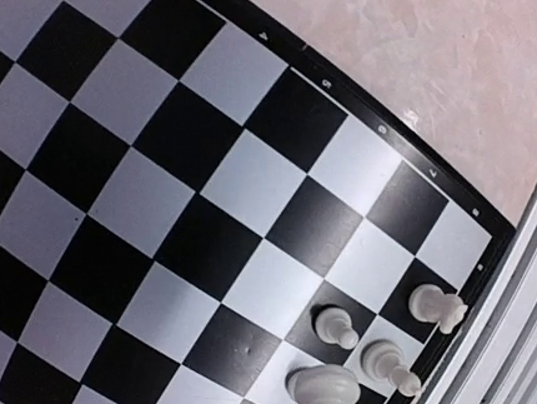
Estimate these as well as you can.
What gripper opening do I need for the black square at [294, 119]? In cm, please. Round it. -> About 3 centimetres, judging by the image.
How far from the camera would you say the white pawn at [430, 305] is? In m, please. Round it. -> It's 0.19 metres away.
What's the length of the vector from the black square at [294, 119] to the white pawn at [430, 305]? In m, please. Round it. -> Close to 0.10 metres.
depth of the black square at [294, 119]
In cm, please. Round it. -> It's roughly 18 centimetres from the lens.
